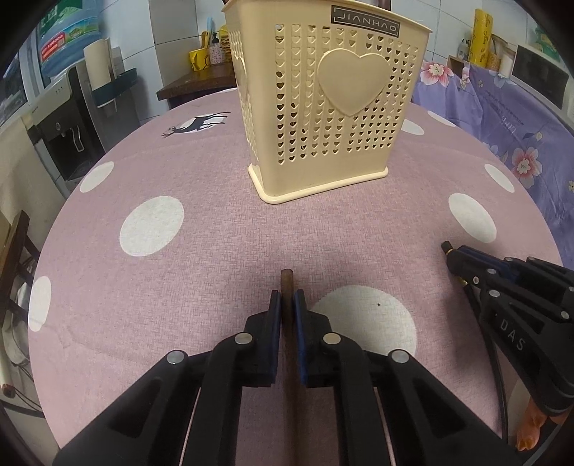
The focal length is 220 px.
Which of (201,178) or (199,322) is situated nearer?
(199,322)

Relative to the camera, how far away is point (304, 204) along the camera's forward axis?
0.178 m

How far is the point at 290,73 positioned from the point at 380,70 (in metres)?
0.065

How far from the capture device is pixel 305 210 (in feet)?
0.570

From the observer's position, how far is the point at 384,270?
141 mm

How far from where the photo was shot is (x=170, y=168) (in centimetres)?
21.7

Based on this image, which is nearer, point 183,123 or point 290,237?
point 290,237

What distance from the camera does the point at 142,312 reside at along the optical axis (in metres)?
0.123

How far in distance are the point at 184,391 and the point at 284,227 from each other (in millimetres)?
129

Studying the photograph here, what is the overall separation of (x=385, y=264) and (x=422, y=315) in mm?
45

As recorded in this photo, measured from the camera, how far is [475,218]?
17.0 centimetres

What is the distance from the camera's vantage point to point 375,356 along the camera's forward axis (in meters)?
0.071

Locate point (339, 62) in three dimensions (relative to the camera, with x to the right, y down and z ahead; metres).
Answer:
(0.031, -0.105, 0.096)

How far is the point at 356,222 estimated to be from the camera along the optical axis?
16.6 cm

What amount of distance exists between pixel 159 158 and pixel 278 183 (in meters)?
0.182

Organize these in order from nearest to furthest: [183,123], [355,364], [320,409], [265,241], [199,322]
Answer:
[355,364] → [320,409] → [199,322] → [265,241] → [183,123]

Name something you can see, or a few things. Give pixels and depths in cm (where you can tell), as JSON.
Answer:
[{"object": "cream plastic utensil basket", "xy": [323, 108], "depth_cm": 12.2}, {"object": "dark water dispenser", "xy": [68, 143]}, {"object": "blue bottle", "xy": [68, 39]}, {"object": "slim brown wooden chopstick", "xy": [287, 283], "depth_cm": 13.4}]

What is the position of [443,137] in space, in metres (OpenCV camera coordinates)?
(0.267, -0.176, 0.276)
